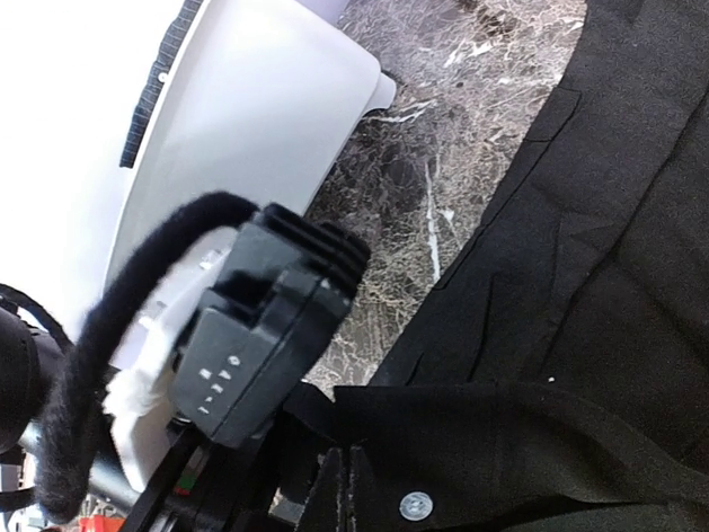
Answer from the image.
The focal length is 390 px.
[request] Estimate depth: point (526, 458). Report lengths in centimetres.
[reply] 12
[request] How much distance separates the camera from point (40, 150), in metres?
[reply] 0.39
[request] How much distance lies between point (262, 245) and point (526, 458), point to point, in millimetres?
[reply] 123
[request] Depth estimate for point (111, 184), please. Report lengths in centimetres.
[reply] 47
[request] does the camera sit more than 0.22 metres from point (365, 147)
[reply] Yes
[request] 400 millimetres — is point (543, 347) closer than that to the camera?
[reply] Yes
